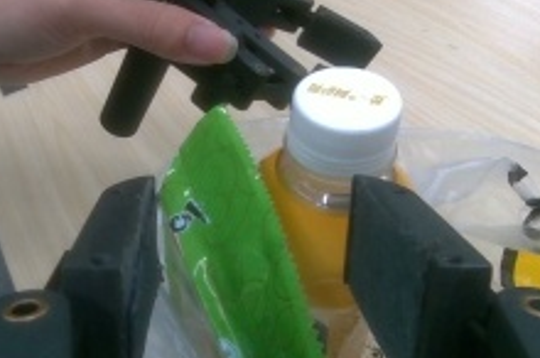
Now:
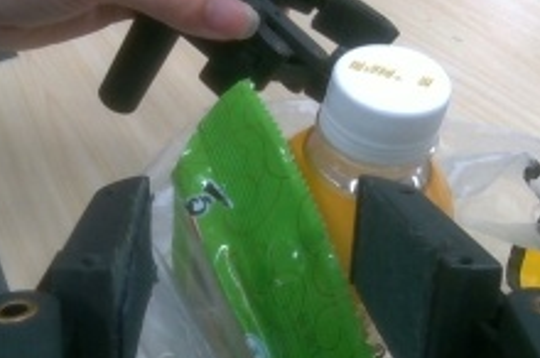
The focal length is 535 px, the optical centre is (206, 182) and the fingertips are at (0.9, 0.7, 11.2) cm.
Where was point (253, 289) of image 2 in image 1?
[227, 297]
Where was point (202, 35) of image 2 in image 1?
[186, 62]
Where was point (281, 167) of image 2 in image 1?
[249, 185]
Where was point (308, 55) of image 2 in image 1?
[288, 73]
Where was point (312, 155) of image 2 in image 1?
[284, 171]
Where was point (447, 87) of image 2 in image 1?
[398, 102]
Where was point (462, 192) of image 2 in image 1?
[447, 198]
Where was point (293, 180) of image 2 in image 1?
[259, 196]
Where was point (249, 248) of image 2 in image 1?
[223, 260]
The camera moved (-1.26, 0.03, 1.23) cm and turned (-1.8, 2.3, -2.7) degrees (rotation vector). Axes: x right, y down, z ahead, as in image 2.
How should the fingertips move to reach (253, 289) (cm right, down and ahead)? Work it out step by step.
Same point in image 1: (227, 297)
Lens distortion: small
With the camera's turn undone = (227, 297) rotated by (1.8, -2.3, 2.7) degrees = (200, 280)
Disparity in x = 200 - 253 = -53 px
Pixels from centre = 200 - 206 = -6 px
Depth = (focal length · move right - pixels from centre · move ahead) / disparity = (535 · (-1.26) - (-6) · 1.23) / (-53) = (-674.1 - (-7.38)) / (-53) = -666.72 / (-53) = 12.6 cm
Right of the camera = (x - centre x) · depth / focal length = (253 - 206) · 12.6 / 535 = 1.1 cm
Down from the camera = (y - centre y) · depth / focal length = (289 - 182) · 12.6 / 535 = 2.5 cm
From the fingertips = (right, down, depth) - fingertips = (1.1, 2.5, 12.6) - (0.9, 0.7, 11.2) = (0.2, 1.8, 1.4) cm
If I closed now, would that point be between the fingertips? no
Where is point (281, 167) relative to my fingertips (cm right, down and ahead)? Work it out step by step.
Same point in image 1: (249, 185)
Lens distortion: small
With the camera's turn undone = (249, 185) rotated by (1.8, -2.3, 2.7) degrees = (228, 170)
Disparity in x = 228 - 281 = -53 px
Pixels from centre = 228 - 206 = 22 px
Depth = (focal length · move right - pixels from centre · move ahead) / disparity = (535 · (-1.26) - 22 · 1.23) / (-53) = (-674.1 - 27.06) / (-53) = -701.16 / (-53) = 13.2 cm
Right of the camera = (x - centre x) · depth / focal length = (281 - 206) · 13.2 / 535 = 1.9 cm
Down from the camera = (y - centre y) · depth / focal length = (167 - 182) · 13.2 / 535 = -0.4 cm
From the fingertips = (right, down, depth) - fingertips = (1.9, -0.4, 13.2) - (0.9, 0.7, 11.2) = (1.0, -1.1, 2.0) cm
If I closed now, would that point be between the fingertips? no
